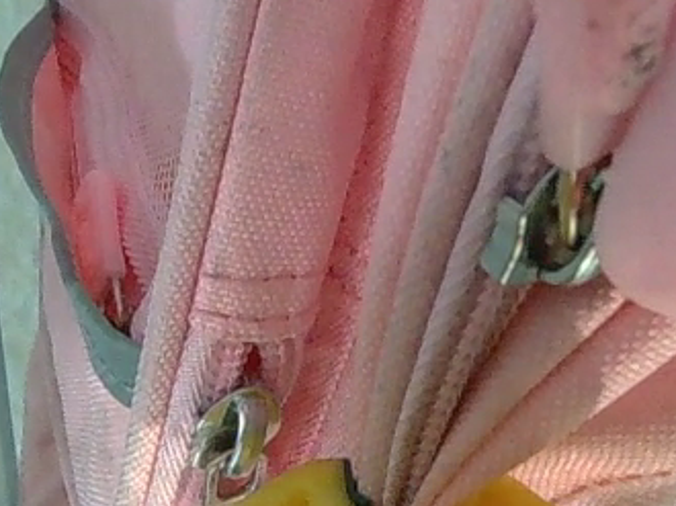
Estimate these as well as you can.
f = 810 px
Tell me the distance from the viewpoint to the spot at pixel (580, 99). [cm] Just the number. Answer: 7.1
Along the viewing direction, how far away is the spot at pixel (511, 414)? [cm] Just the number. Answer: 8.2
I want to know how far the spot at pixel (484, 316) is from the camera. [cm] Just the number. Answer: 7.9
